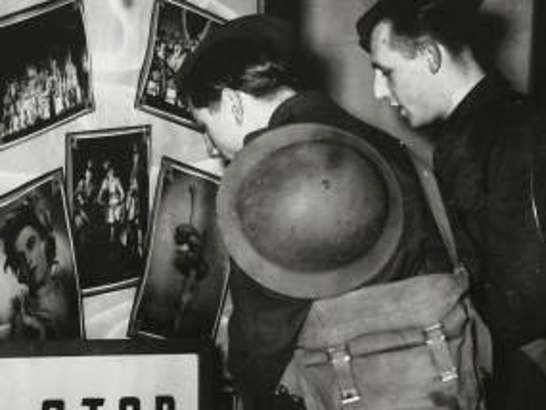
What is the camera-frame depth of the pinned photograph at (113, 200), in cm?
258.2
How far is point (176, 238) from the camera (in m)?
2.619
